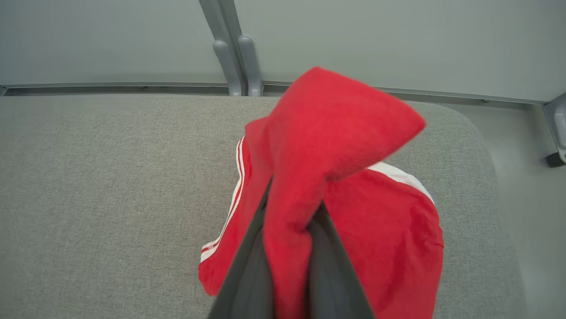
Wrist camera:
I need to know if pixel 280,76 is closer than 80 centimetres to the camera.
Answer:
yes
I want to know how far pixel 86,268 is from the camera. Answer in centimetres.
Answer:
roughly 24 centimetres
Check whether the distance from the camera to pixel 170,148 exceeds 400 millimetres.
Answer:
no
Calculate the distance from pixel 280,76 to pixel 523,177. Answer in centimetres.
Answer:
roughly 75 centimetres
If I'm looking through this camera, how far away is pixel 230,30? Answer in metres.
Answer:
roughly 0.50 metres
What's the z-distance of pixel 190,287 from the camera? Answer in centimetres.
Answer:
roughly 23 centimetres
